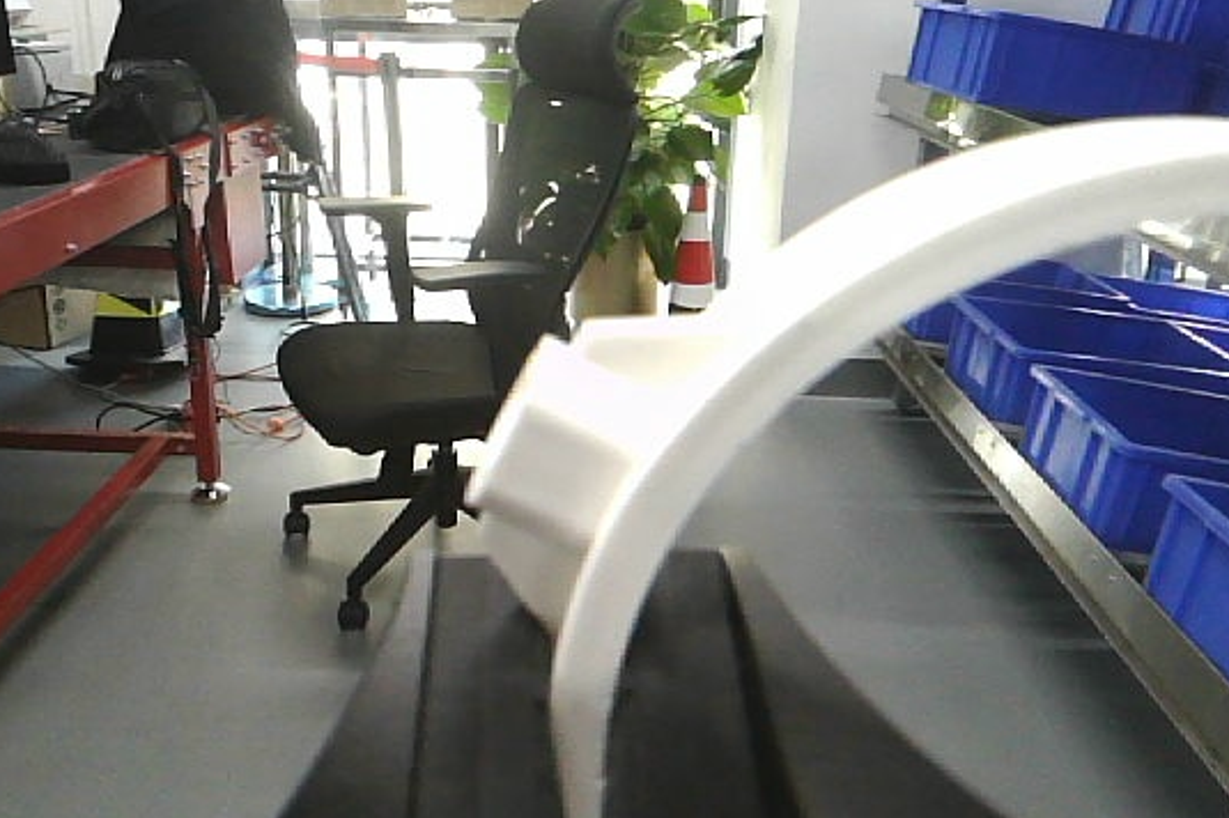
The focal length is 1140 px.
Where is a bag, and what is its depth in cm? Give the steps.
Position in the image: (150, 104)
Endpoints: (88, 105), (212, 105)
Size in pixels = 212 − 88 = 124 px
Physical size ≈ 25.4 cm
Depth = focal length × physical size / size in pixels = 1140 × 25.4 / 124 = 233.5 cm
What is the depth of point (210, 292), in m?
2.35
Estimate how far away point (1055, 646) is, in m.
2.00
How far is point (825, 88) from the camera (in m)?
2.77
